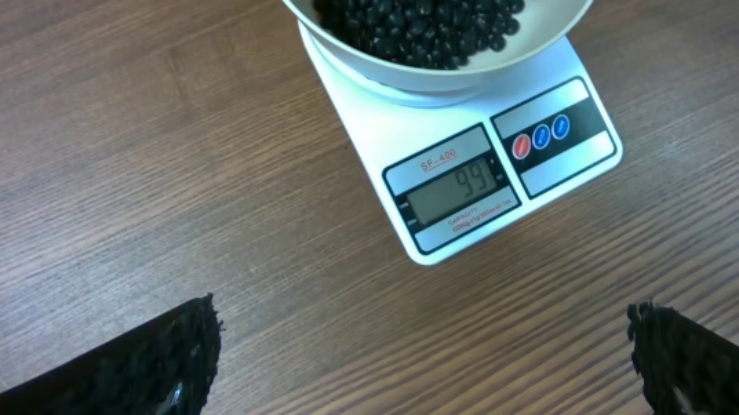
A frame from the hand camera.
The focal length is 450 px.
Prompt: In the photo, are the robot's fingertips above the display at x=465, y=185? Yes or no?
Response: No.

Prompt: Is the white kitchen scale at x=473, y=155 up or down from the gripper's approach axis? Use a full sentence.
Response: In the end effector's frame, the vertical direction toward the white kitchen scale at x=473, y=155 is down.

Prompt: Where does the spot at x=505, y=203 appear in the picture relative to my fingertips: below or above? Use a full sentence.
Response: The spot at x=505, y=203 appears above the fingertips in the picture.

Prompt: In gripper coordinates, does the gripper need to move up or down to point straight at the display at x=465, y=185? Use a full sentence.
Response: In the gripper's frame, pointing straight at the display at x=465, y=185 requires the gripper to move down.

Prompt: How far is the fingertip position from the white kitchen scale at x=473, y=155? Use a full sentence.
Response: The separation between the fingertips and the white kitchen scale measures 17.9 centimetres.

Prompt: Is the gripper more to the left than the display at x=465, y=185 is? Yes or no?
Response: yes

